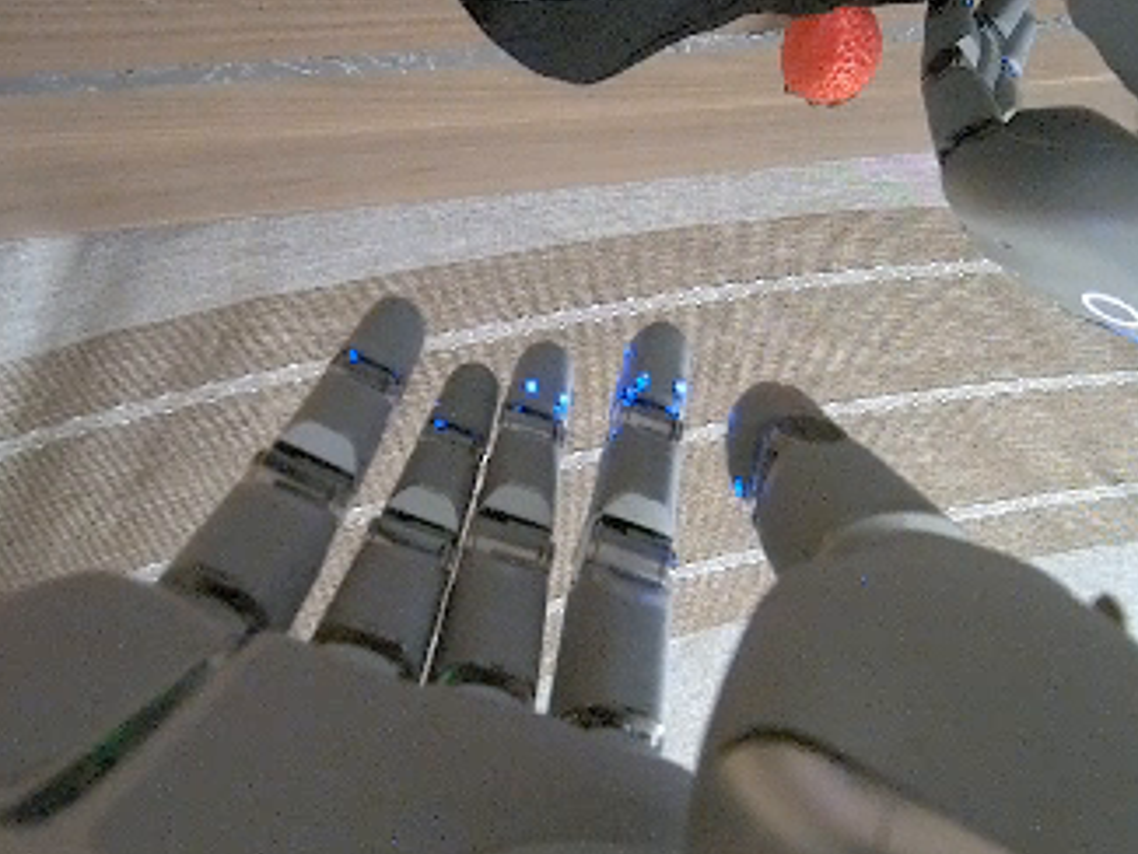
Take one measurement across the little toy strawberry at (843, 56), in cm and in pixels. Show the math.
Real size: about 4.2 cm
Edges: (782, 56), (880, 56)
Size in the image = 880 - 782 = 98 px
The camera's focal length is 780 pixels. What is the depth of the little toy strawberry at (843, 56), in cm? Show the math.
Depth = focal length * real size / size in the image = 780 * 4.2 / 98 = 33.4 cm
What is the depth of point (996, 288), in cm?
74.4
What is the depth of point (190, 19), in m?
0.284
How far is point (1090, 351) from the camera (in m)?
0.785
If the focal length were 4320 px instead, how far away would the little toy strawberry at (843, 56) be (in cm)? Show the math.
Depth = focal length * real size / size in the image = 4320 * 4.2 / 98 = 185.1 cm
